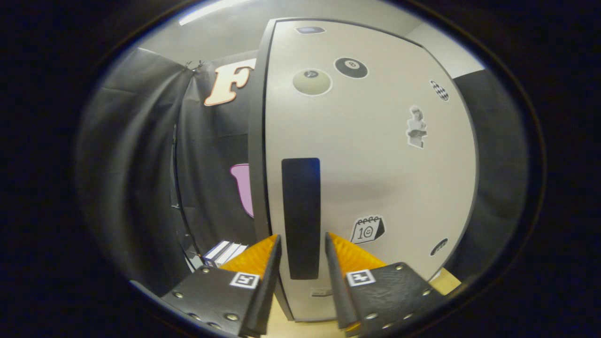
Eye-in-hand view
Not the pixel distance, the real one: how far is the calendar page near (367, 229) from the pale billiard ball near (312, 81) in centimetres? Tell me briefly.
approx 20.0 cm

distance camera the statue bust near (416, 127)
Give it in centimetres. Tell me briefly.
Close to 14.4 cm.

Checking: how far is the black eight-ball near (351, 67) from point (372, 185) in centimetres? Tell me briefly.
approx 16.3 cm

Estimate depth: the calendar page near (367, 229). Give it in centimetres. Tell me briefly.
Looks like 15.6 cm.

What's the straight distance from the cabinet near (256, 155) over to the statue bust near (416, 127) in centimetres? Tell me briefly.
Roughly 19.2 cm.

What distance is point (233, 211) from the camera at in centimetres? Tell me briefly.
About 61.1 cm.

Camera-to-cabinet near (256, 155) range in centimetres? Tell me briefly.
14.9 cm or so.

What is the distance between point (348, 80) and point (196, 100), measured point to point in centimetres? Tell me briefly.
Looks like 82.6 cm.

